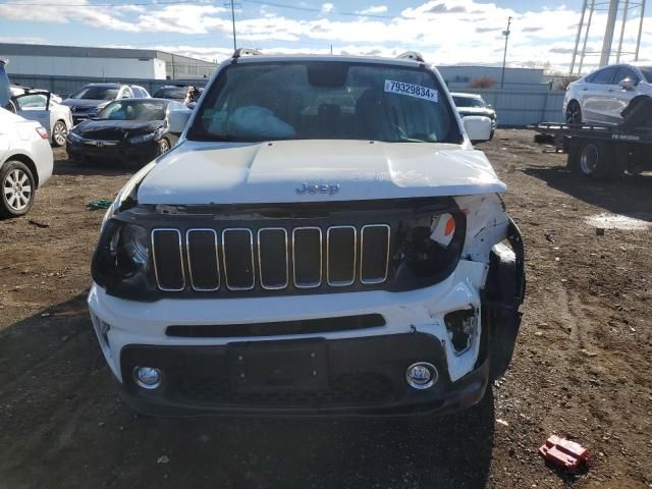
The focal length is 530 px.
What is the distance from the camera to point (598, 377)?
10.9 ft

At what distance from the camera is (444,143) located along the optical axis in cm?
336

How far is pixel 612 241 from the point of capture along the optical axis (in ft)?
20.9

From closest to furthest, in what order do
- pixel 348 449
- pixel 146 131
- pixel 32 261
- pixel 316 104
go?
pixel 348 449 → pixel 316 104 → pixel 32 261 → pixel 146 131

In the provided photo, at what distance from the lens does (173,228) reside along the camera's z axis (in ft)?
7.25

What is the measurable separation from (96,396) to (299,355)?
5.24 feet

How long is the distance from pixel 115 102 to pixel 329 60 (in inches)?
399

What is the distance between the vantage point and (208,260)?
2.23 m

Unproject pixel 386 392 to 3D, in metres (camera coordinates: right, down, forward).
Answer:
(0.26, 0.64, 2.30)

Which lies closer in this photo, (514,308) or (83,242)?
(514,308)

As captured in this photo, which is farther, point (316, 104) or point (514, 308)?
point (316, 104)

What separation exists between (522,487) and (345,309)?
46.6 inches

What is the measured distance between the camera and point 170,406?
2324 mm

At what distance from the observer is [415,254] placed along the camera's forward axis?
230 cm

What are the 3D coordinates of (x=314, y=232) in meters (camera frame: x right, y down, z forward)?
(-0.05, -0.05, 2.21)

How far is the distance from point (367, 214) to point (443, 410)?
2.99 feet

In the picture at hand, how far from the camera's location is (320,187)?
2.22 metres

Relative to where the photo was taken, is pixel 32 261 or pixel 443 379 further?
pixel 32 261

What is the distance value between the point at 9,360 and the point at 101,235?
172cm

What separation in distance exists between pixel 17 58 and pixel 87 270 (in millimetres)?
71251

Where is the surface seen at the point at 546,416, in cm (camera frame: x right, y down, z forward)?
(122, 95, 292)

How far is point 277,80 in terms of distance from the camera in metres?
3.81

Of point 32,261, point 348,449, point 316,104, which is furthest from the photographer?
point 32,261
